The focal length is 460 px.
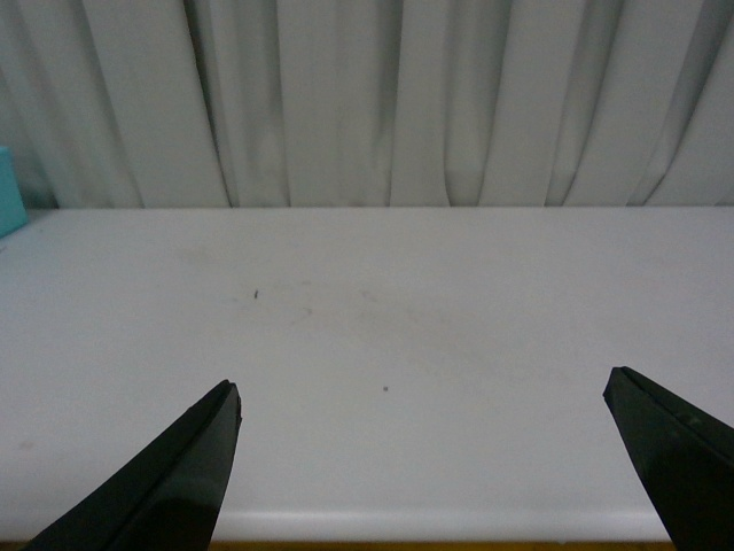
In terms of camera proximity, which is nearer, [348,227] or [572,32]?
[572,32]

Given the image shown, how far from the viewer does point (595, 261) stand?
22.95 inches

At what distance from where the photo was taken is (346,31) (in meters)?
0.55

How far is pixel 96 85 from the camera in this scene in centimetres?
59.2

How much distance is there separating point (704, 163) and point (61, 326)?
0.84 meters

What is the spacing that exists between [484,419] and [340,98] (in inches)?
17.26

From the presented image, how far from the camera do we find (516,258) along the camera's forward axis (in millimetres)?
585

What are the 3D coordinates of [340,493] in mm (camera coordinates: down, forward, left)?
(141, 303, 18)

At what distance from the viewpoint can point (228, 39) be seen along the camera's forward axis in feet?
1.79

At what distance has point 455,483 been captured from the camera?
1.003 ft

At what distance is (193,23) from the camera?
565mm

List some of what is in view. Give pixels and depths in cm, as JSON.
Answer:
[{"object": "bin", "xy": [9, 189], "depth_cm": 64.0}]

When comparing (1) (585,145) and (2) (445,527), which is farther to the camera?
(1) (585,145)

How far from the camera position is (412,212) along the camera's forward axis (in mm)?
702

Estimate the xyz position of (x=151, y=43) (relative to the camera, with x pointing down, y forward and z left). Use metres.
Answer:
(-0.289, 0.549, 0.262)

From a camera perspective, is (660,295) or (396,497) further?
(660,295)

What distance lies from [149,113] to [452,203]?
0.44 meters

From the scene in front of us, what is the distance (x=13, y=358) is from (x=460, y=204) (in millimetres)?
577
